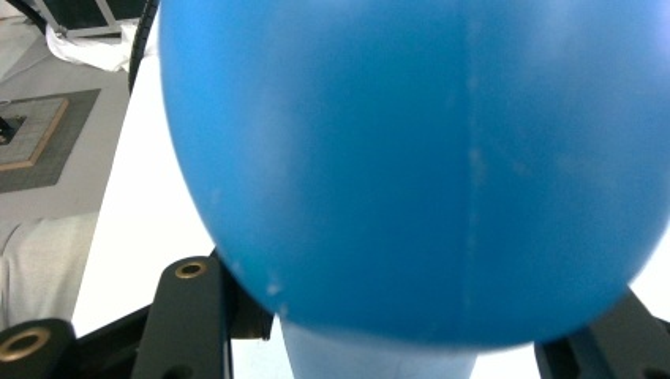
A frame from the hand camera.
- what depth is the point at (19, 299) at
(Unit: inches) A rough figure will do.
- Roughly 13 inches from the viewpoint.
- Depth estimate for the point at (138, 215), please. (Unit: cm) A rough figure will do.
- Maybe 22 centimetres.
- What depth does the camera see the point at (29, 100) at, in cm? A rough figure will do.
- Looks like 147 centimetres.
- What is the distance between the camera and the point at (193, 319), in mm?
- Looks like 62 millimetres.
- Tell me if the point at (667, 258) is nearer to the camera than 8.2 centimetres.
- Nope.
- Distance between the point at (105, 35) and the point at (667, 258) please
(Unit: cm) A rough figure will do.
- It's about 216 centimetres.
